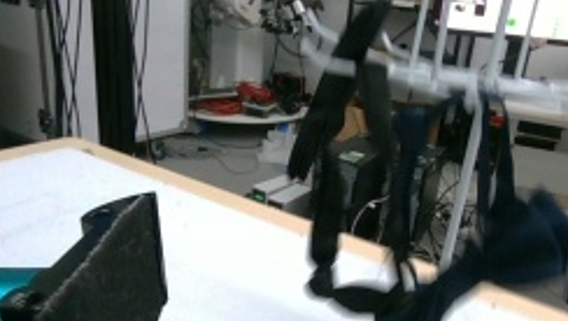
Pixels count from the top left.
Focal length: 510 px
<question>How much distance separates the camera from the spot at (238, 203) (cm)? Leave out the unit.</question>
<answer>61.6</answer>
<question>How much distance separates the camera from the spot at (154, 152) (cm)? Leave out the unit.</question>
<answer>267.0</answer>
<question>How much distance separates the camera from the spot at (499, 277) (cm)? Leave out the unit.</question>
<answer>21.9</answer>
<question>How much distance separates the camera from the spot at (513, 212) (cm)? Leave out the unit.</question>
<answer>22.4</answer>
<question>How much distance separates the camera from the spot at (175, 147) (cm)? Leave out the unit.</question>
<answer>276.9</answer>
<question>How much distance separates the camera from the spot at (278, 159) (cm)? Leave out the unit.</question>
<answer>273.5</answer>
